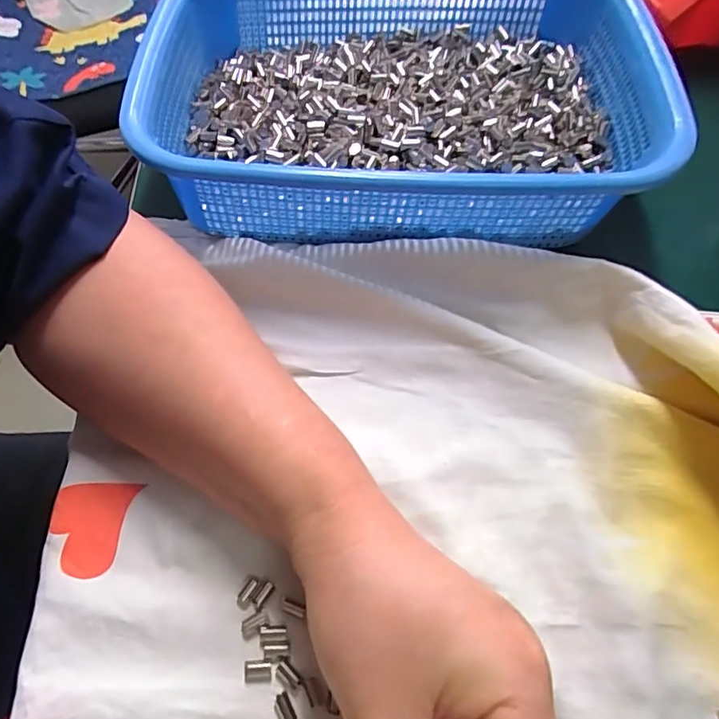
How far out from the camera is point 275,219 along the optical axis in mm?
293

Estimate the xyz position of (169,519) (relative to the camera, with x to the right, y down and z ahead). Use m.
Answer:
(-0.089, 0.074, 0.241)

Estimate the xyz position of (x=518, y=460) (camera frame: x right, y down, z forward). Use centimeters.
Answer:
(7.4, 4.8, 26.7)

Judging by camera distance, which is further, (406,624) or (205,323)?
(205,323)

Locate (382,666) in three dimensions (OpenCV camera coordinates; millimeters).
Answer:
(6, 93, 167)

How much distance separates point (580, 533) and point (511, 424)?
0.06 metres

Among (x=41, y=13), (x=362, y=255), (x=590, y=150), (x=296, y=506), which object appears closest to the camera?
(x=296, y=506)

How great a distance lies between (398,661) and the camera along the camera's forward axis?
6.54 inches

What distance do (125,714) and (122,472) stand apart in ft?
0.32

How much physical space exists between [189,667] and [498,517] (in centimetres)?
14.7

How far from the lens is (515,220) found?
29.5 centimetres

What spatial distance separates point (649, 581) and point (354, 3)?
380mm

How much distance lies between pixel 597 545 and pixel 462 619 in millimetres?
105

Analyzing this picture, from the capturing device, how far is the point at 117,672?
212mm

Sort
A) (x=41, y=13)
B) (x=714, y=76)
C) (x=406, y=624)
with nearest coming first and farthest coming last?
(x=406, y=624) → (x=714, y=76) → (x=41, y=13)

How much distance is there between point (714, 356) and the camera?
24.1 centimetres

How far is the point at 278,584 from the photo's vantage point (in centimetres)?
23.1

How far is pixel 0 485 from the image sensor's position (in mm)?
383

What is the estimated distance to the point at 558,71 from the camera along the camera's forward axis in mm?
361

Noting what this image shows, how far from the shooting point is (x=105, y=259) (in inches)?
8.59

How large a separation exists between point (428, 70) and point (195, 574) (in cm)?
33.1

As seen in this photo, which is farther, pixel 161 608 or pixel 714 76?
pixel 714 76
